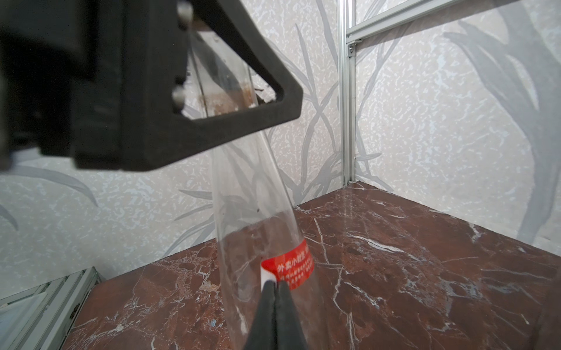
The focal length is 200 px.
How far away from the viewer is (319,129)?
1.970 feet

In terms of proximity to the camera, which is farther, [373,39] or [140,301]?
[373,39]

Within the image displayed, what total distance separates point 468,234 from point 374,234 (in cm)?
16.1

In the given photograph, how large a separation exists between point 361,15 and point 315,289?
63.2 cm

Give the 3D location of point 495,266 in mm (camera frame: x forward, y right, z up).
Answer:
(299, 336, -128)

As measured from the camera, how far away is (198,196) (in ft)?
1.636

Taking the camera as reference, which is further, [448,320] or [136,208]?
[136,208]

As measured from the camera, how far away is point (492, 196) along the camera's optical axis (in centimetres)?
37.1

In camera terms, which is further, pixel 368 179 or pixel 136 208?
pixel 368 179

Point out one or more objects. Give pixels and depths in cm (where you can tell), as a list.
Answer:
- clear glass bottle [254,211]
- red label [294,266]: 11.1 cm

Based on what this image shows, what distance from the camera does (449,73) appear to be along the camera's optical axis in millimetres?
386

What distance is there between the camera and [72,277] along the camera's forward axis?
16.38 inches

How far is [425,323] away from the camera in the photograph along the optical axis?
244mm

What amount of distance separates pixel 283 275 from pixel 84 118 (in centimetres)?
10.1

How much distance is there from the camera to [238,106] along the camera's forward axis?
0.094m

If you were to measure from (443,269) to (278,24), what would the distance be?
0.575 m

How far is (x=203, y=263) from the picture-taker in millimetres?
397

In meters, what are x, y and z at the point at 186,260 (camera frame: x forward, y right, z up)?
(0.409, -0.182, -0.164)
